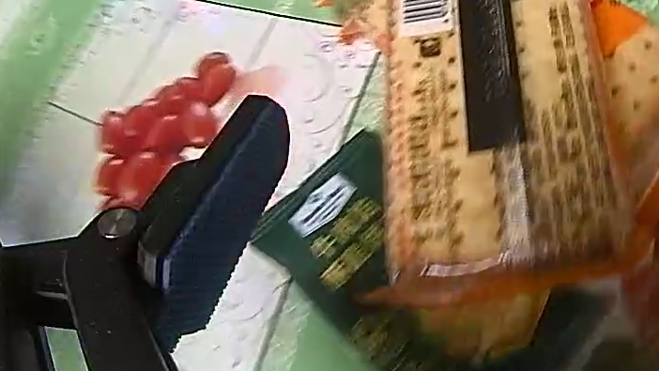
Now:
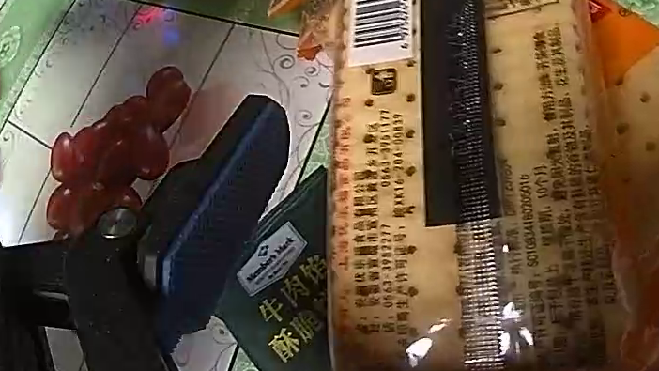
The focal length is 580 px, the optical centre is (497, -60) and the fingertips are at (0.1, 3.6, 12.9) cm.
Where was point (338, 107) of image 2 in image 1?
[391, 70]
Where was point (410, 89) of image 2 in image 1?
[452, 53]
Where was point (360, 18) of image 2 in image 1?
[408, 0]
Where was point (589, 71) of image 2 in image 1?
[590, 41]
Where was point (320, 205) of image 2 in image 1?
[369, 154]
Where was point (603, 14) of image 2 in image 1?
[598, 3]
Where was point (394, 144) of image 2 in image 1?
[440, 94]
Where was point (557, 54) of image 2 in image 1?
[566, 24]
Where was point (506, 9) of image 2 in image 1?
out of view
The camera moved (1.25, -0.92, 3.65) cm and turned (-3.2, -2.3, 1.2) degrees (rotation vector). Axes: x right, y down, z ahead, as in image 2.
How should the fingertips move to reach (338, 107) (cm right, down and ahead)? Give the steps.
In image 1: (391, 70)
Lens distortion: too large to triangulate
Depth ≈ 11.6 cm
Right of the camera ≈ -3.4 cm
Down from the camera ≈ 3.5 cm
From the fingertips = (right, down, depth) − fingertips = (-3.4, 3.5, 11.6) − (0.1, 3.6, 12.9) = (-3.5, -0.1, -1.3) cm
Between the fingers? maybe
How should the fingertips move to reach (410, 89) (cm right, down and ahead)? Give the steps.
In image 1: (452, 53)
Lens distortion: small
Without the rotation = (452, 53) rotated by (3.2, 2.3, -1.2) degrees = (478, 20)
Shift in y = 20 − 89 = -69 px
Pixels from centre = 20 − (-60) = 80 px
Depth = (focal length × move down − pixels from centre × move ahead) ÷ shift = (580 × (-0.92) − 80 × 3.65) ÷ (-69) = (-533.6 − 292) ÷ (-69) = -825.6 ÷ (-69) = 12.0 cm
Right of the camera ≈ -1.9 cm
Down from the camera ≈ 3.2 cm
From the fingertips = (right, down, depth) − fingertips = (-1.9, 3.2, 12.0) − (0.1, 3.6, 12.9) = (-2.0, -0.4, -0.9) cm
Between the fingers? yes
